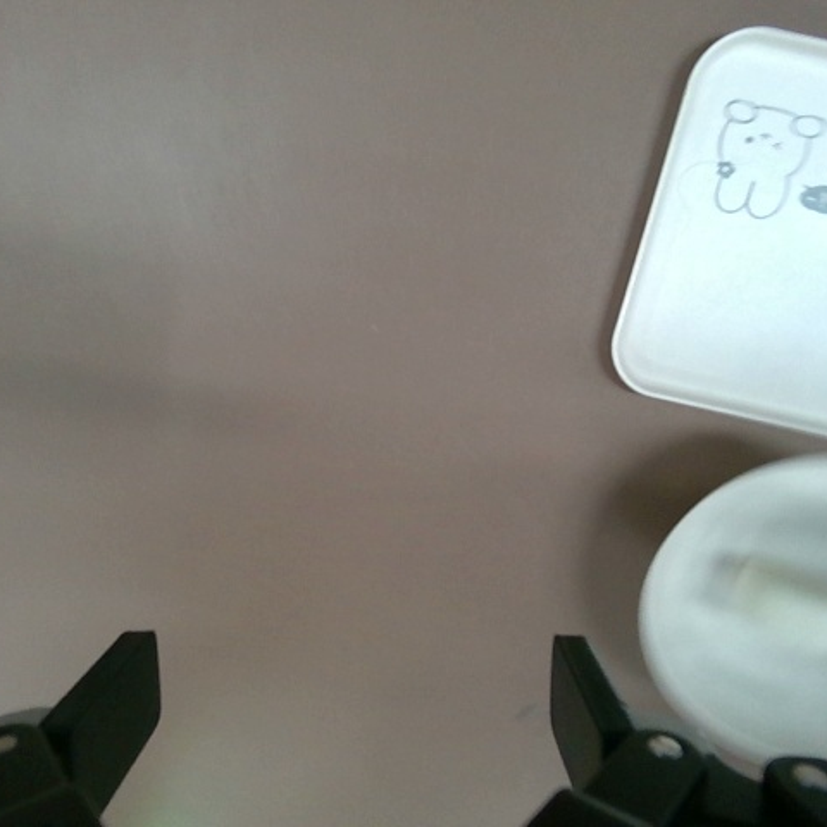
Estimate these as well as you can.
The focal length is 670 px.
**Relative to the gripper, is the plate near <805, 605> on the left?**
No

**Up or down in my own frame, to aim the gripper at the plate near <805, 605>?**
Down

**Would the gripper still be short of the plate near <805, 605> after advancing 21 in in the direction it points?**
No

